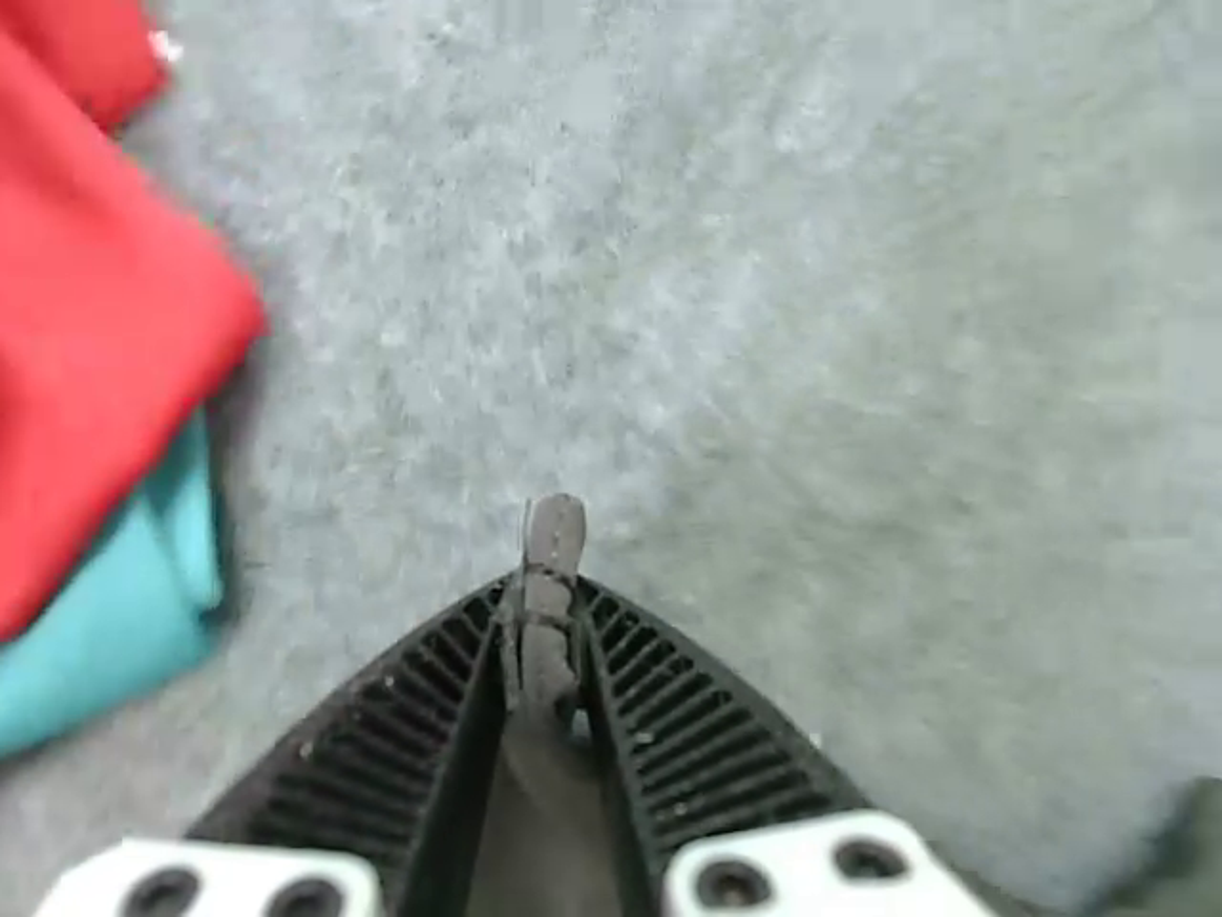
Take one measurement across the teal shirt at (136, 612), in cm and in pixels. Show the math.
Real size ≈ 2.7 cm
Opposite edges: (78, 563), (195, 662)
Apparent size = √((195 − 78)² + (662 − 563)²) = 153 px
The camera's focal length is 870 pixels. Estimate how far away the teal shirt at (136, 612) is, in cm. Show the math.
Depth = focal length × real size / apparent size = 870 × 2.7 / 153 = 15.4 cm
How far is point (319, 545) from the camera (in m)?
0.173
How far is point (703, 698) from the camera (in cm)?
9.7
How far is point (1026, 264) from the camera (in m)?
0.196
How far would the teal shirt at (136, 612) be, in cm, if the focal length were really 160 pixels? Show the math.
Depth = focal length × real size / apparent size = 160 × 2.7 / 153 = 2.8 cm
